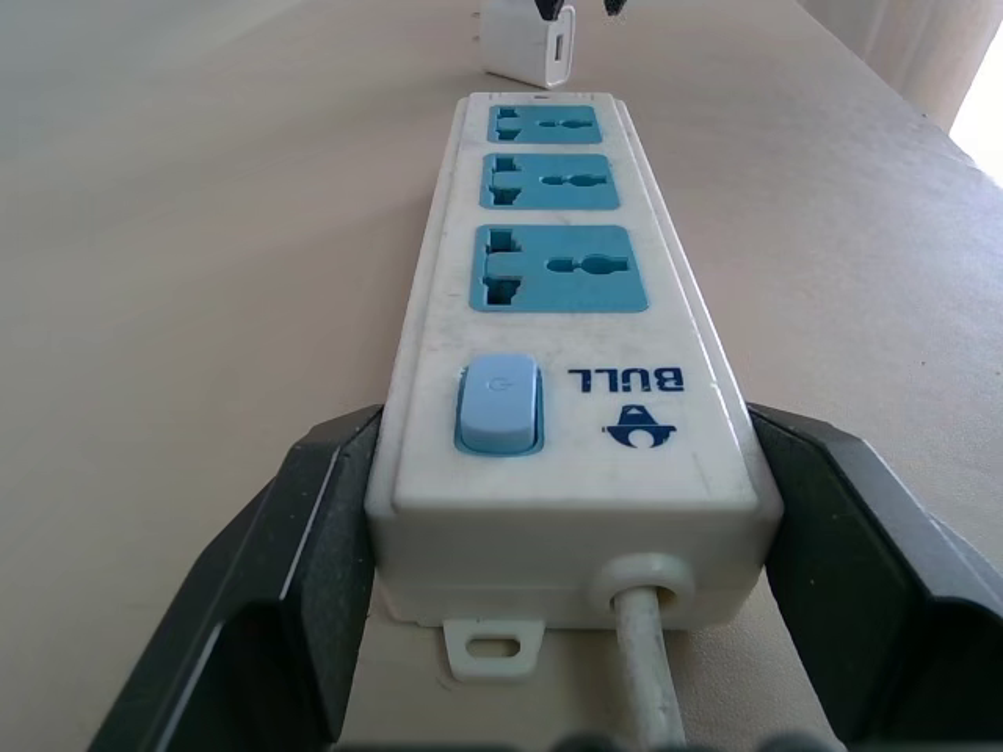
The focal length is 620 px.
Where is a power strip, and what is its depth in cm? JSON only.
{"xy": [569, 455], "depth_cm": 8.6}
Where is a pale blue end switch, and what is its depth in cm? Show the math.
Position in the image: (499, 398)
Opposite edges: (459, 404), (538, 404)
Apparent size = 538 - 459 = 79 px
Actual size ~ 1.1 cm
Depth = focal length * actual size / apparent size = 620 * 1.1 / 79 = 8.6 cm
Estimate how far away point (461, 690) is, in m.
0.096
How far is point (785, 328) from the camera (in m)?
0.165
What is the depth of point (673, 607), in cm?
9.0
